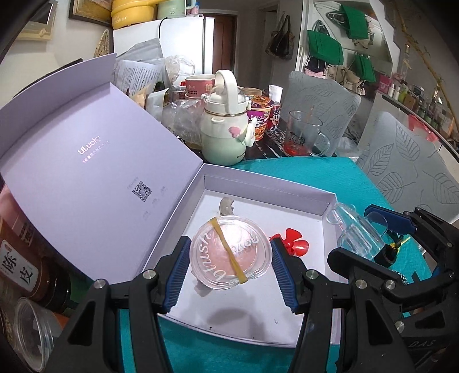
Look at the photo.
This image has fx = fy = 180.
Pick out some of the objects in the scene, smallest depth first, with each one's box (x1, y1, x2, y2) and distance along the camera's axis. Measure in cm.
1. clear plastic container: [190, 215, 272, 290], 10.5 cm
2. lavender cardboard box: [0, 55, 342, 347], 15.9 cm
3. red plastic propeller: [270, 228, 309, 257], 20.8 cm
4. glass mug: [283, 111, 330, 156], 35.5 cm
5. gray patterned chair: [281, 71, 361, 156], 59.6 cm
6. black handbag: [304, 20, 329, 74], 131.6 cm

